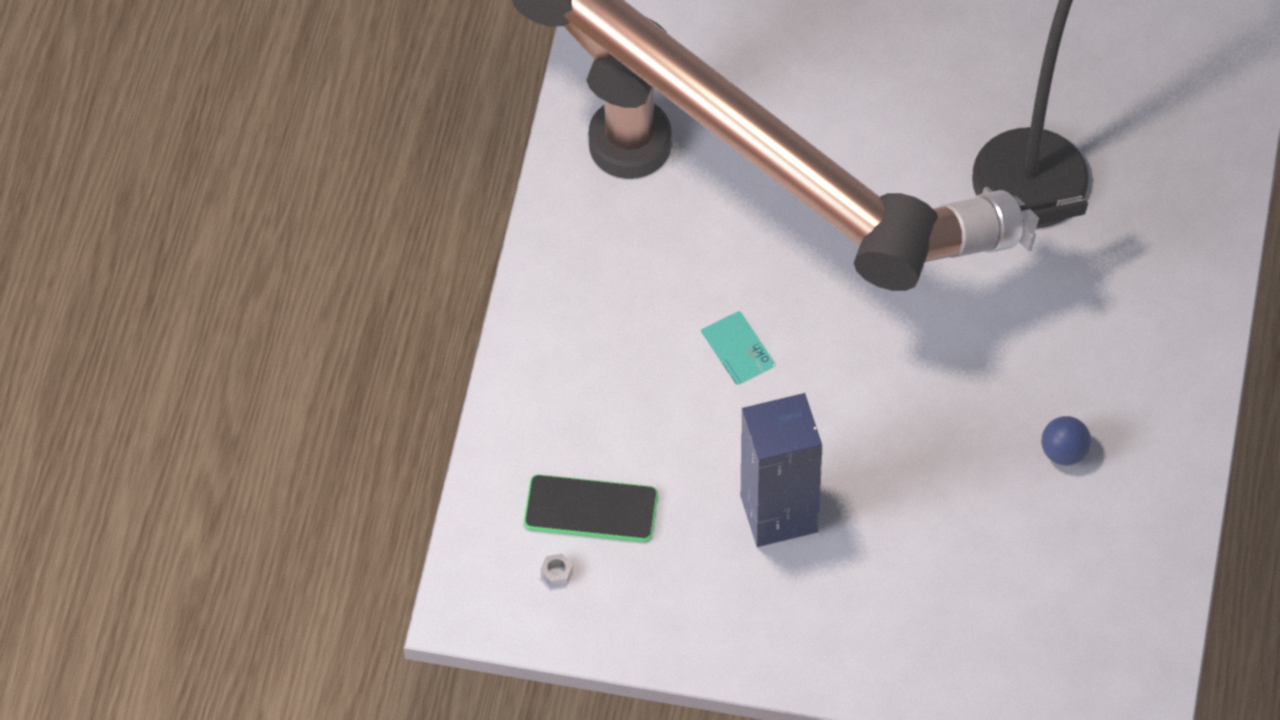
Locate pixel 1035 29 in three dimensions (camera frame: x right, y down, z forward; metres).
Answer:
(0.476, -0.398, 5.474)

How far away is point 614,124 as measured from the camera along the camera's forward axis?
17.438 ft

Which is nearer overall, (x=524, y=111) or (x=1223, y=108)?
(x=1223, y=108)

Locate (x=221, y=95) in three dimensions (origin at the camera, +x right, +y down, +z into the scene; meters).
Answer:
(-0.596, -0.377, 6.478)

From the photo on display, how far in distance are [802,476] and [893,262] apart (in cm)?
25.6

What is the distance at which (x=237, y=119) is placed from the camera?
6457mm

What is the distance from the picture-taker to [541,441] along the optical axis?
5194 millimetres

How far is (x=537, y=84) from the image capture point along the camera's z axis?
21.264ft

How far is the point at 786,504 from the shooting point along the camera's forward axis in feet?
16.572

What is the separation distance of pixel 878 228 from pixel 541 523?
511 mm

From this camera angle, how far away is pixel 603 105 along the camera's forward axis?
5386mm

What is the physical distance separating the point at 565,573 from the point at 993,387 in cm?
54.8

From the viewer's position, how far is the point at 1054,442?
5.131 meters

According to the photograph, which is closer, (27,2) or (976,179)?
(976,179)

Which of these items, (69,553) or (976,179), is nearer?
(976,179)

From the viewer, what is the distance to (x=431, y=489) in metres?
6.151

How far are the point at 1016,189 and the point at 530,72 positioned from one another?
1317 millimetres
